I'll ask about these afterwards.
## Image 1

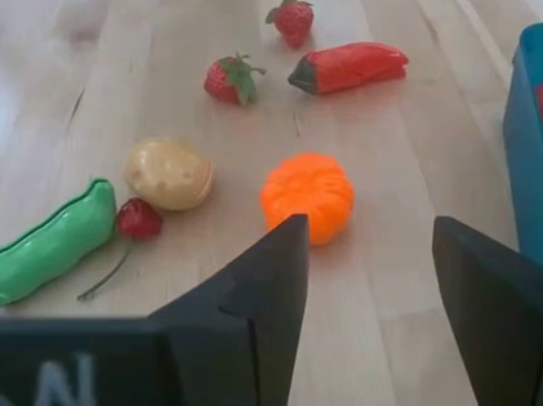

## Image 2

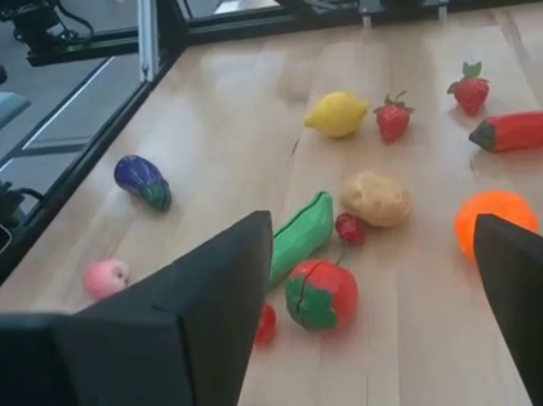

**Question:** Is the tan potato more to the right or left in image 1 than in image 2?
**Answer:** left

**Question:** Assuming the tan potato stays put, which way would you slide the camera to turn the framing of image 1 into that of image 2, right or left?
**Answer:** left

